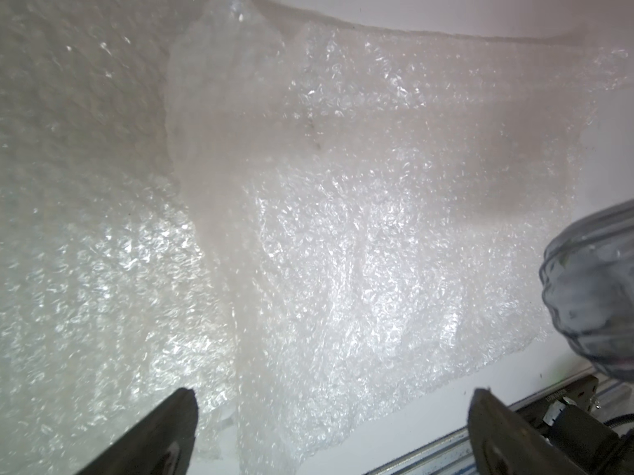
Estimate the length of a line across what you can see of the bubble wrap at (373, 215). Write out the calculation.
True size: about 32.5 cm
Edges: (345, 436), (398, 32)
Size in the image = sqrt((398 - 345)^2 + (436 - 32)^2) = 407 px
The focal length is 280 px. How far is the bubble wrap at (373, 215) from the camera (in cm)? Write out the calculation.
Distance = focal length * true size / size in the image = 280 * 32.5 / 407 = 22.4 cm
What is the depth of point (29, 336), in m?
0.153
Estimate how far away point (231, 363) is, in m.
0.204
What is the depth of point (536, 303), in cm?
34.4
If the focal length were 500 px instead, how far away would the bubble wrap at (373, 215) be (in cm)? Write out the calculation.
Distance = focal length * true size / size in the image = 500 * 32.5 / 407 = 39.9 cm
